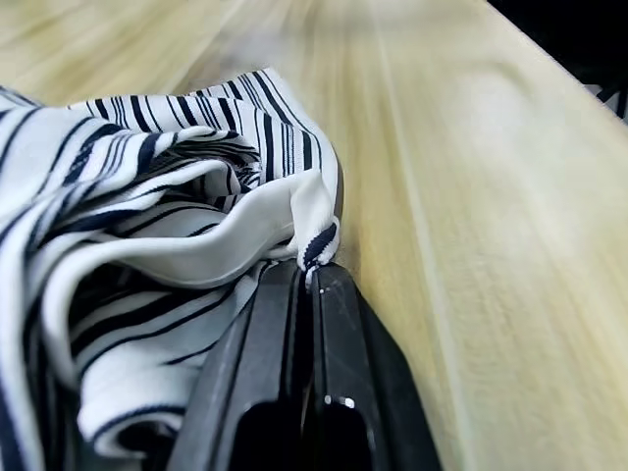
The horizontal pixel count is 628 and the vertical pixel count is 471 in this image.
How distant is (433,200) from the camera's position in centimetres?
12.6

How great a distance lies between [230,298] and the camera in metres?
0.087

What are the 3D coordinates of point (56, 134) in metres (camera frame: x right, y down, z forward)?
(-0.077, -0.035, 0.087)

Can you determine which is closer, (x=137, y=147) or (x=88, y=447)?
(x=88, y=447)

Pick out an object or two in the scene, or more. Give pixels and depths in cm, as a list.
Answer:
- T-shirt (317, 240): 9.2 cm

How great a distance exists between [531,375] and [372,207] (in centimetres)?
7.8

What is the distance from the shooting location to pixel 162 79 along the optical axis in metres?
0.227

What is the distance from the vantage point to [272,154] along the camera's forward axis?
0.433ft

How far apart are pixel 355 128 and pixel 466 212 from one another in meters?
0.080

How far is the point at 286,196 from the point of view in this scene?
0.099 meters

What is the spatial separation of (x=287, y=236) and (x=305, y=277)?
2.2cm

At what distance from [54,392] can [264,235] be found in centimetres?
6.3

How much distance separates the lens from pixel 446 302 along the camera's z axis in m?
0.098

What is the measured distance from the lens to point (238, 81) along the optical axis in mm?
186

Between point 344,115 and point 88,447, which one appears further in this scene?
point 344,115

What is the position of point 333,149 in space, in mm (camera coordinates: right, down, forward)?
(8, -48, 139)

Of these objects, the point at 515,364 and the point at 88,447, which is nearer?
the point at 88,447

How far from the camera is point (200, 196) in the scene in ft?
0.336
